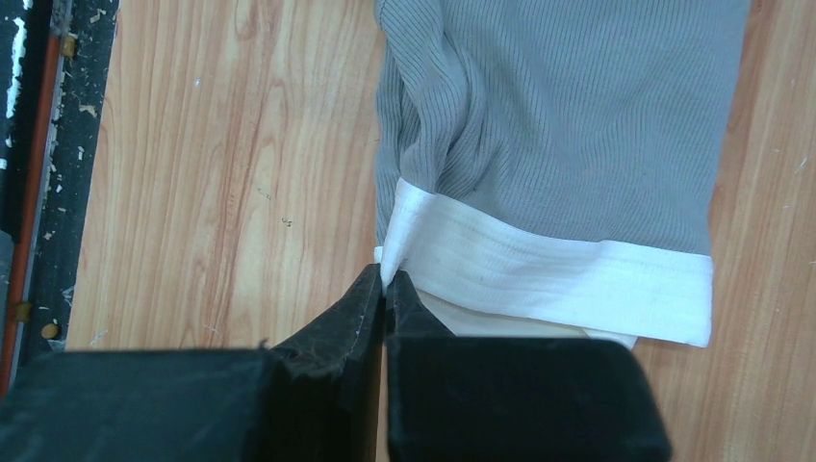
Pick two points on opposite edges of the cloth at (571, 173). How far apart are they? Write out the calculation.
True size ≈ 13.0 cm
Edge pixels: (375, 173), (716, 173)
Apparent size = 716 − 375 = 341 px
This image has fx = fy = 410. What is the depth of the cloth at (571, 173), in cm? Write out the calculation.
Depth = focal length × true size ÷ apparent size = 410 × 13.0 ÷ 341 = 15.6 cm
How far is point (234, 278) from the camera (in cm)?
17.7
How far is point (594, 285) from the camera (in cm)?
15.2
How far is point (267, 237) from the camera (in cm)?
17.6
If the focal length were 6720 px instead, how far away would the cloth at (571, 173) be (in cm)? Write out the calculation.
Depth = focal length × true size ÷ apparent size = 6720 × 13.0 ÷ 341 = 256.2 cm
